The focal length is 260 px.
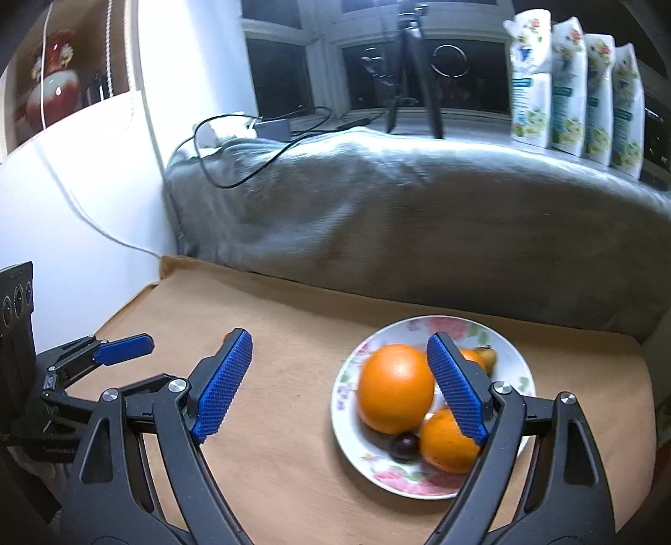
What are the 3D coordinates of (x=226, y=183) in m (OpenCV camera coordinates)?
(-0.149, -0.109, 0.313)

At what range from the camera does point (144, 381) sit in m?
0.114

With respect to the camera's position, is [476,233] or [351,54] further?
[351,54]

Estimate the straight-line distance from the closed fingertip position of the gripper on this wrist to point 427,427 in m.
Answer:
0.102

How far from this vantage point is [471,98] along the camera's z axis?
78.3cm

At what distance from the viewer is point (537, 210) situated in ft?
0.557

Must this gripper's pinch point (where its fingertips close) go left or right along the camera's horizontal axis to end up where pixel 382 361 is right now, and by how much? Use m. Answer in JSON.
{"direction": "right", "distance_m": 0.033}

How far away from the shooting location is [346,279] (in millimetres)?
295

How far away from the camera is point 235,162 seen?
0.289m

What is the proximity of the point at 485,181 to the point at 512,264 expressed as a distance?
0.086 metres

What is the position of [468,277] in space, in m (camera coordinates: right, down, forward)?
(0.131, 0.012, 0.235)

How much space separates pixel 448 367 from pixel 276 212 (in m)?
0.260

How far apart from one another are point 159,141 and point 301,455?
0.547m

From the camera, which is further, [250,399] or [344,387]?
[250,399]

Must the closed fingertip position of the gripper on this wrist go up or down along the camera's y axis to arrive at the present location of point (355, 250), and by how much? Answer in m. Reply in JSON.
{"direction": "up", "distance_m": 0.051}

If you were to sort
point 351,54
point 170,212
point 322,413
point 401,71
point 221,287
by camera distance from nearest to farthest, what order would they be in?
point 322,413 → point 401,71 → point 221,287 → point 170,212 → point 351,54

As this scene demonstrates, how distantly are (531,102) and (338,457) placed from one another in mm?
480

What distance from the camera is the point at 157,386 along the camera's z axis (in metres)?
0.117

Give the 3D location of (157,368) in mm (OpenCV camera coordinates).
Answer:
(-245, 140, 267)

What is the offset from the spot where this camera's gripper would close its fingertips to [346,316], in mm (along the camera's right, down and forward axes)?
(10, 25, 175)

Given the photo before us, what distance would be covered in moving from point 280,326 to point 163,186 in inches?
14.80

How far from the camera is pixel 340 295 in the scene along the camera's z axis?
1.028 feet

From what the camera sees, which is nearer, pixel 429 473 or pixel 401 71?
pixel 429 473

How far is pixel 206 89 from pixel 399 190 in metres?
0.523

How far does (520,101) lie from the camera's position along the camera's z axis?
25.0 cm

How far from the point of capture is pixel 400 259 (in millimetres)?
252

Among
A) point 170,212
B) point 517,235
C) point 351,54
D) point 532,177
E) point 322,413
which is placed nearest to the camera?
point 532,177
